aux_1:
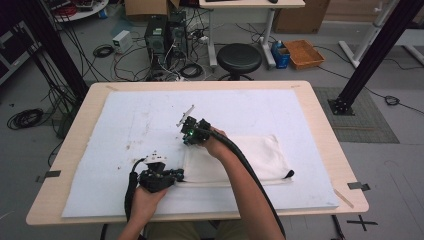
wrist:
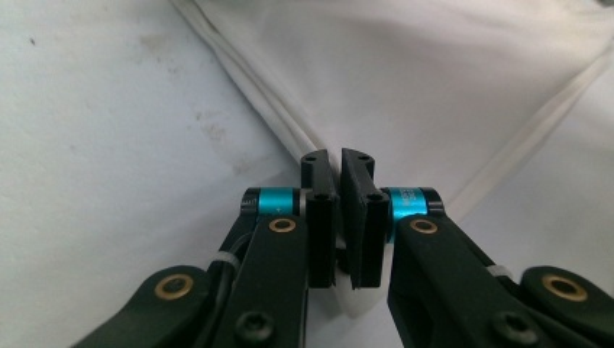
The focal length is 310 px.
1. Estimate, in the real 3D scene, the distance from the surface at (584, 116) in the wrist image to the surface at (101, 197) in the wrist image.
roughly 27.9 cm
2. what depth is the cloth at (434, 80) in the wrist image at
17.7 cm from the camera.
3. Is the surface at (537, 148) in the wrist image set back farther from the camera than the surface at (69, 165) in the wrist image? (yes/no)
yes
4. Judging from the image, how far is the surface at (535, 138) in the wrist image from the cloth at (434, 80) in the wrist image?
I get 6.9 cm.
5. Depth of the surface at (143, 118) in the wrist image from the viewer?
Somewhere near 11.6 cm.
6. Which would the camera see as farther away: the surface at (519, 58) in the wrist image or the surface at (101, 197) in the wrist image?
It would be the surface at (519, 58) in the wrist image.
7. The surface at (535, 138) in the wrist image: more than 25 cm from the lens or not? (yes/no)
no
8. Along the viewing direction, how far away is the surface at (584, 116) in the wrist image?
It's 20.9 cm away.
